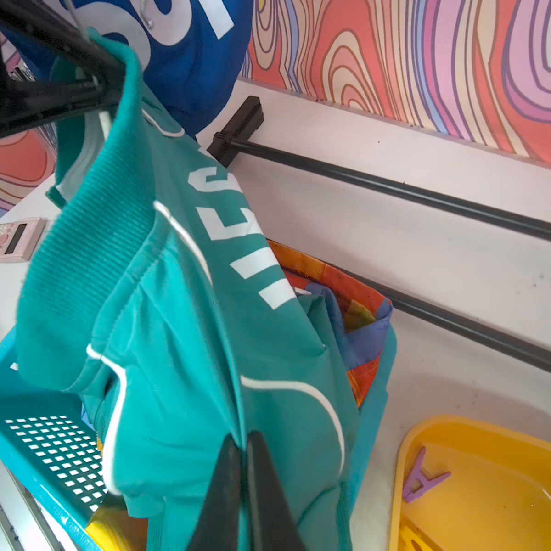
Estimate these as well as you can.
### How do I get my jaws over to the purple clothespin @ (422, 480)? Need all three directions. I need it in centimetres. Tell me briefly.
Looks like 17.0 centimetres right, 20.6 centimetres down and 12.0 centimetres forward.

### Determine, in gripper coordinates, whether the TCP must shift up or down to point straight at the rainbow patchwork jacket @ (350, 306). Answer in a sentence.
To aim directly at the rainbow patchwork jacket @ (350, 306), the end effector must shift, in its own frame, down.

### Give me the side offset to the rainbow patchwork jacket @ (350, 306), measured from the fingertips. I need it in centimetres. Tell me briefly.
Roughly 9.3 centimetres right.

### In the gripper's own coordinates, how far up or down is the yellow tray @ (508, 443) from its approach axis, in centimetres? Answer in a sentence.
The TCP, moving up or down in the gripper's own frame to center on the yellow tray @ (508, 443), needs to go 14.8 centimetres down.

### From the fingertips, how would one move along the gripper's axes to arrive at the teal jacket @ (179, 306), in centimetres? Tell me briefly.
Looks like 2.4 centimetres left, 2.7 centimetres up and 3.6 centimetres forward.

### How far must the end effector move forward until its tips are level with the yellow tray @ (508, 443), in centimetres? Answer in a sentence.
I'd say 11.4 centimetres.

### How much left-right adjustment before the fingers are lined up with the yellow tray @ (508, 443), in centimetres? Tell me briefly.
Approximately 22.4 centimetres right.

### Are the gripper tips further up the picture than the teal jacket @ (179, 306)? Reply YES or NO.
NO.

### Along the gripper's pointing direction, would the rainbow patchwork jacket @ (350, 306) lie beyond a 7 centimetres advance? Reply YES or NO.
YES.

